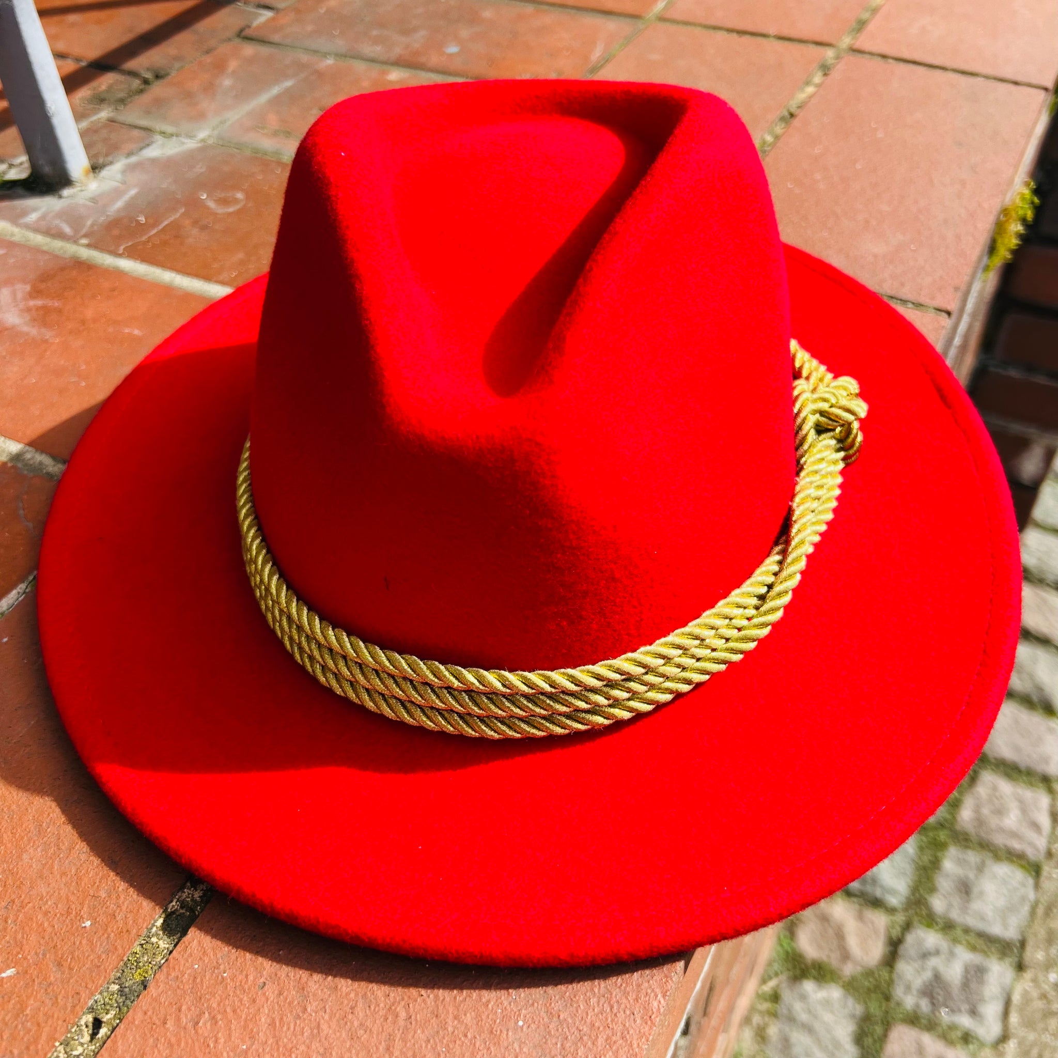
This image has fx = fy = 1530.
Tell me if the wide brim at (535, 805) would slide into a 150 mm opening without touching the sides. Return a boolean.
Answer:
false
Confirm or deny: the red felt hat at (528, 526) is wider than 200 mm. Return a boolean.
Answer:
true
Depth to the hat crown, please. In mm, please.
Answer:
459
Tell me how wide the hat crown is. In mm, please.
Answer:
167
